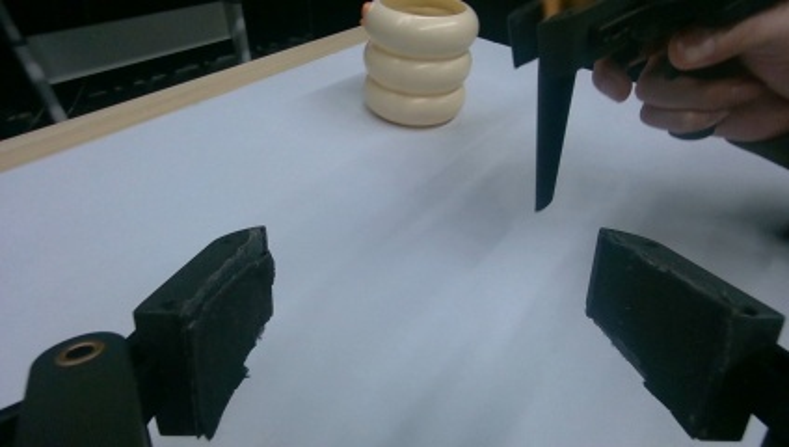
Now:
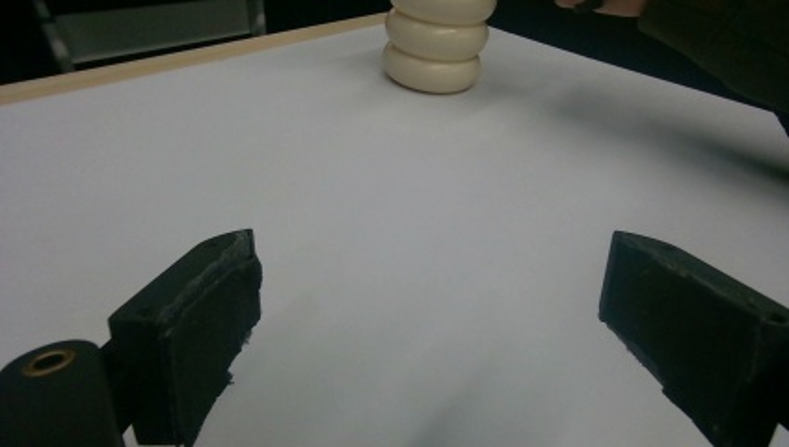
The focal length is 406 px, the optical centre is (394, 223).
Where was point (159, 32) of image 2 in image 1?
[137, 45]
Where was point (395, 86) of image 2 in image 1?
[377, 121]
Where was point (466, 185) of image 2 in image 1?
[454, 236]
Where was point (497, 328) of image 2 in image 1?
[493, 411]
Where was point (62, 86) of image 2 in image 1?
[32, 145]
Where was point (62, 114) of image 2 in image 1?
[32, 186]
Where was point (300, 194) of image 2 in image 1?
[284, 264]
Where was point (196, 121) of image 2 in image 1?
[172, 183]
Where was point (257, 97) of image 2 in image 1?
[235, 147]
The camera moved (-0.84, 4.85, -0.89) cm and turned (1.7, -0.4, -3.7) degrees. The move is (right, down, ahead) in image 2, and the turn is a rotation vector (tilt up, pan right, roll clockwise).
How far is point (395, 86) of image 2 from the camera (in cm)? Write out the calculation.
Match in image 1: (377, 121)
Lens distortion: small
Corrected for the turn = (377, 121) rotated by (-1.7, 0.4, 3.7) degrees = (386, 133)
Parallax in y = 133 - 86 = 47 px
Pixels from centre = 133 - 223 = -90 px
Depth = (focal length * move down - pixels from centre * move ahead) / parallax = (406 * 4.85 - (-90) * (-0.89)) / 47 = (1969.1 - 80.1) / 47 = 1889 / 47 = 40.2 cm
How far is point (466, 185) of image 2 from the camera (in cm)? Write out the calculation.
Match in image 1: (454, 236)
Lens distortion: small
Corrected for the turn = (454, 236) rotated by (-1.7, 0.4, 3.7) degrees = (456, 252)
Parallax in y = 252 - 185 = 67 px
Pixels from centre = 252 - 223 = 29 px
Depth = (focal length * move down - pixels from centre * move ahead) / parallax = (406 * 4.85 - 29 * (-0.89)) / 67 = (1969.1 - (-25.81)) / 67 = 1994.91 / 67 = 29.8 cm
